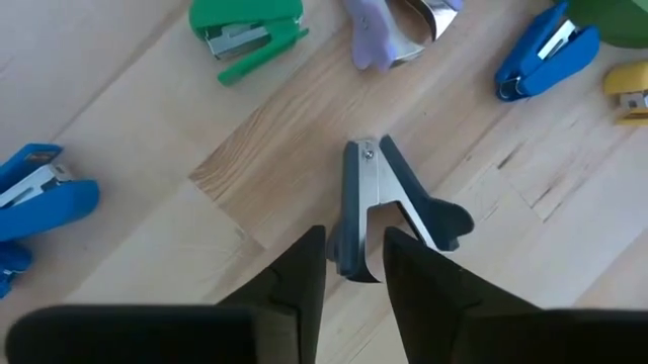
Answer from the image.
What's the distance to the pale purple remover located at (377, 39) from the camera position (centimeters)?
The depth is 11.8 cm.

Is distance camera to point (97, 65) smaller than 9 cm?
No

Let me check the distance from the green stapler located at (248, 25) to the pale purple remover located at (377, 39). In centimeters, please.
Looks like 4.6 cm.

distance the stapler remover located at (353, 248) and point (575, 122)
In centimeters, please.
About 12.5 cm, straight-line.

